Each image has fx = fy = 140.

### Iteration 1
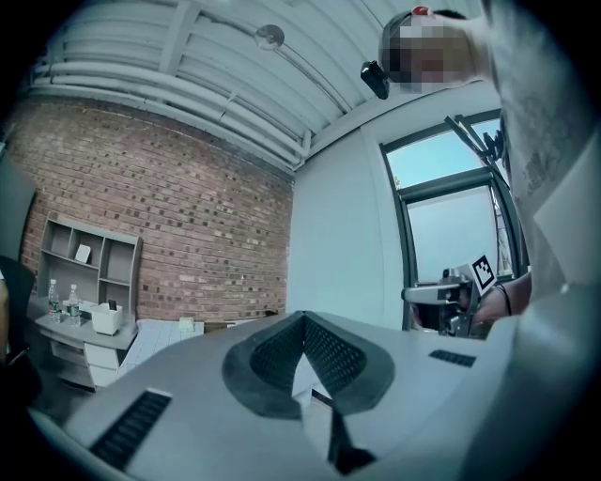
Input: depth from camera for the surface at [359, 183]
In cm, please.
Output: 118.6 cm

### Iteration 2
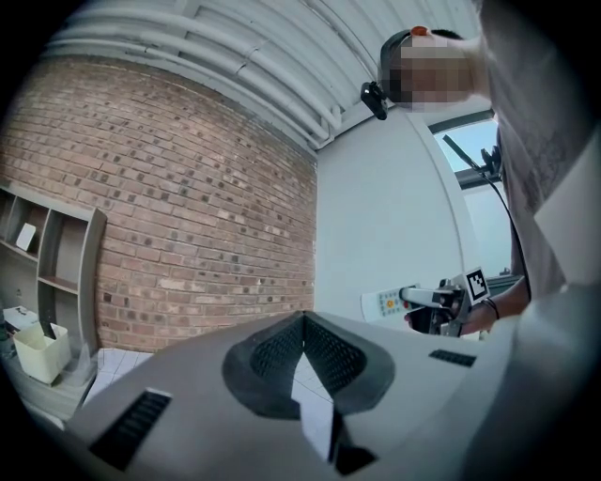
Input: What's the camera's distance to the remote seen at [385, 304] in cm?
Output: 23.4 cm
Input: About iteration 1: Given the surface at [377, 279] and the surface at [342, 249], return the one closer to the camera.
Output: the surface at [377, 279]
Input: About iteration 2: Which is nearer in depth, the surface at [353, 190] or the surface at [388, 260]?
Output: the surface at [388, 260]
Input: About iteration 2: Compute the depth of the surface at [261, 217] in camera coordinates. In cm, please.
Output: 92.7 cm
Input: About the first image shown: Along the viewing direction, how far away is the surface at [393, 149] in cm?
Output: 119.9 cm
